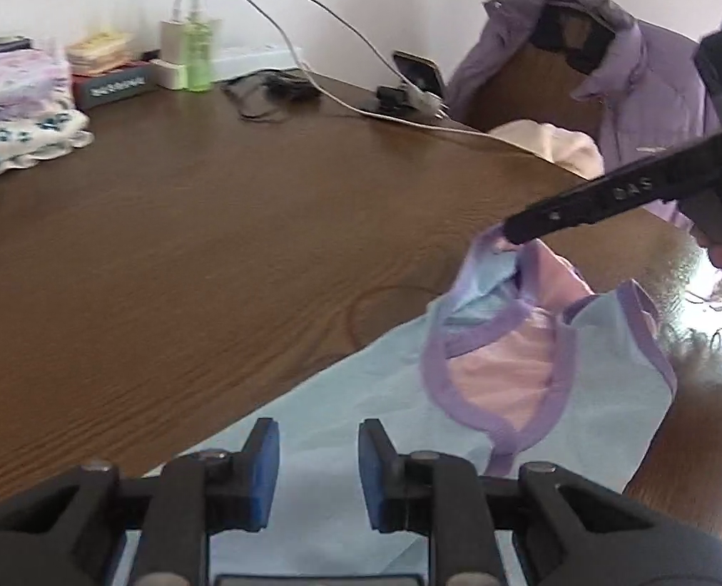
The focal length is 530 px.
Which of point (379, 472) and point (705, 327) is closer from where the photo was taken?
point (379, 472)

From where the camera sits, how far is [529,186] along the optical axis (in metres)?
0.475

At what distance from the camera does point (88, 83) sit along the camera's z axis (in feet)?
1.692

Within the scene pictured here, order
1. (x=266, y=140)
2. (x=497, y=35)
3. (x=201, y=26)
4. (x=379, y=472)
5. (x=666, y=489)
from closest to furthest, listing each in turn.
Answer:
(x=379, y=472) → (x=666, y=489) → (x=266, y=140) → (x=201, y=26) → (x=497, y=35)

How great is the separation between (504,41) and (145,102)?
649mm

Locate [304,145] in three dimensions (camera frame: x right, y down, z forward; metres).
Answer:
(-0.051, -0.138, 0.481)

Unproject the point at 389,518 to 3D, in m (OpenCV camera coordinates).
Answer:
(0.006, 0.045, 0.100)

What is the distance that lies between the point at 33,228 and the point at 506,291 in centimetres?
32.3

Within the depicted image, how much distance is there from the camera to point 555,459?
0.224m

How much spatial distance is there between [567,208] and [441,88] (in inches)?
14.65

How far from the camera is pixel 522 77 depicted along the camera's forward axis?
34.83 inches

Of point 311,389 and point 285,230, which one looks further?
point 285,230

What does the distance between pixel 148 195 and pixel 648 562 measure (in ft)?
1.280

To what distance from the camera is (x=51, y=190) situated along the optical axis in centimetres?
37.0

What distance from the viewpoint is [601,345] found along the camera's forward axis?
276 mm

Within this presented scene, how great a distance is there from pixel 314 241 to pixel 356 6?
740 millimetres

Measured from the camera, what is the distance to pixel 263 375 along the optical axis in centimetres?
24.8

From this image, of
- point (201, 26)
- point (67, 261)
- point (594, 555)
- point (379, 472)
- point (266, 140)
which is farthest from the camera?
point (201, 26)

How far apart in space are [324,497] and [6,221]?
12.33 inches

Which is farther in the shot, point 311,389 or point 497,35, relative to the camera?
point 497,35

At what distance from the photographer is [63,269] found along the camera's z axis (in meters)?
0.291

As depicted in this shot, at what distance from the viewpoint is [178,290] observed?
0.952ft

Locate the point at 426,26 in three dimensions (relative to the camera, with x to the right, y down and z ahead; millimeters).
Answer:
(154, -590, 1068)
